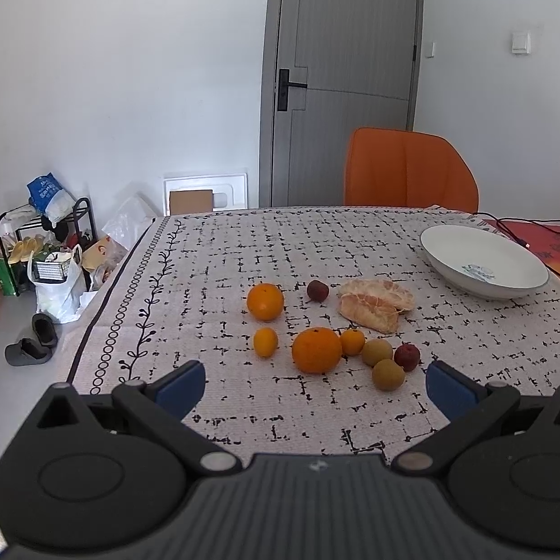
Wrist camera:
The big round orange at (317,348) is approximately 42 mm in width.
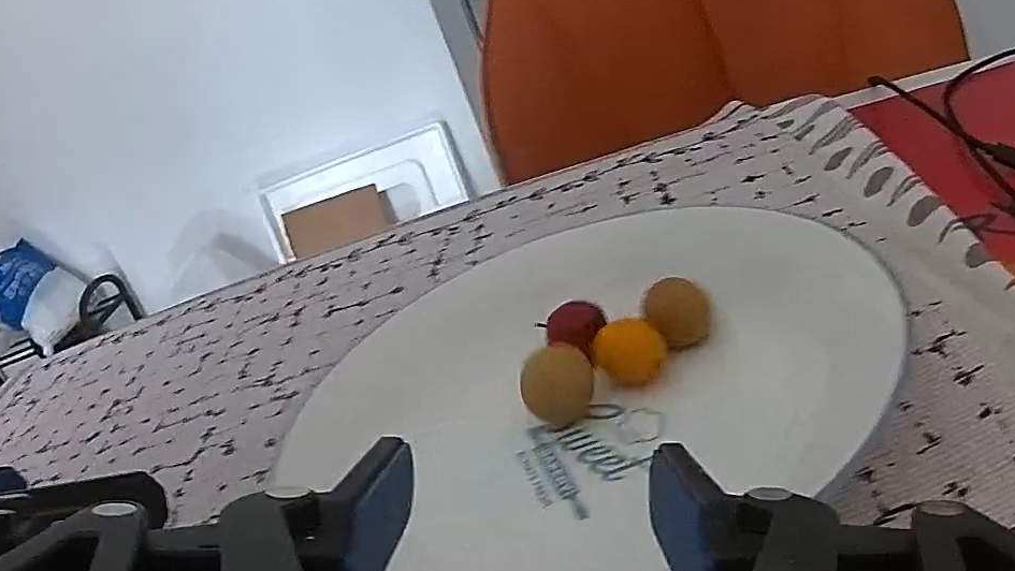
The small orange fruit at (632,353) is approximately 24 mm in width.
